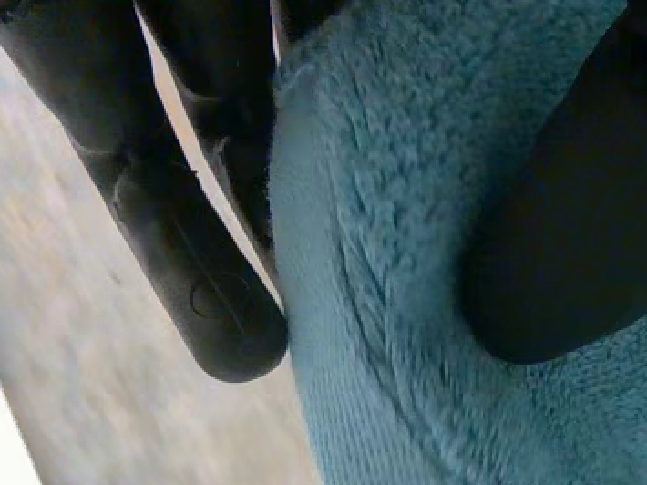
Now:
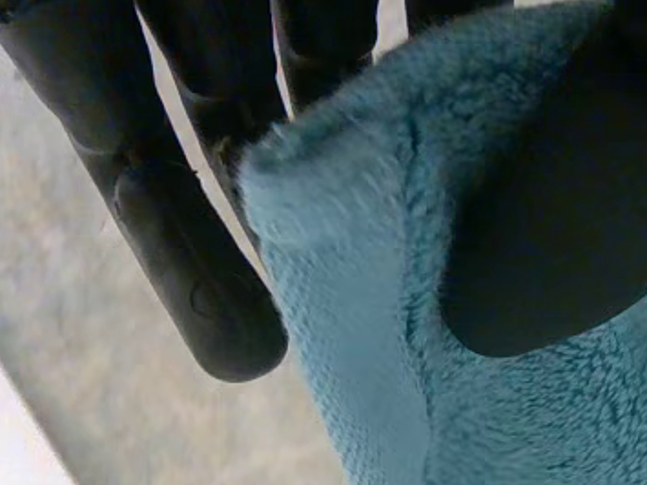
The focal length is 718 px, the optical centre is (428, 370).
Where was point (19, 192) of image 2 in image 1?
[99, 373]
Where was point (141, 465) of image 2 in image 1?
out of view
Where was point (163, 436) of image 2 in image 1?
out of view
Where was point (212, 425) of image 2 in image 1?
out of view
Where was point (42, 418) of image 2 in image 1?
out of view
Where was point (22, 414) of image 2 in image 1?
out of view
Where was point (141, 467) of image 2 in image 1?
out of view
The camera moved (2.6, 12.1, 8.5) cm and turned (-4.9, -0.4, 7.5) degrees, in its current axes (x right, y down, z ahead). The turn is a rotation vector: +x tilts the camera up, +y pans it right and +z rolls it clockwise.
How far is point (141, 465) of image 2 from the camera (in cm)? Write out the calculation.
Match in image 1: out of view, so can't triangulate
Depth by eye ≈ 55.8 cm
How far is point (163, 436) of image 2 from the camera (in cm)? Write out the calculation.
Match in image 1: out of view, so can't triangulate
Depth by eye ≈ 55.7 cm
